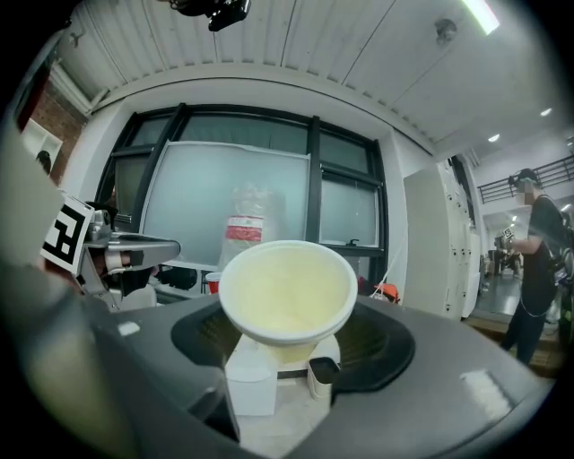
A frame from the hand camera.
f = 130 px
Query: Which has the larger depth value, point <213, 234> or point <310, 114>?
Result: point <310, 114>
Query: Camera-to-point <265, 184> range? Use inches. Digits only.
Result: 48.4
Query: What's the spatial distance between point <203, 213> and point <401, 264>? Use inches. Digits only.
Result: 76.0
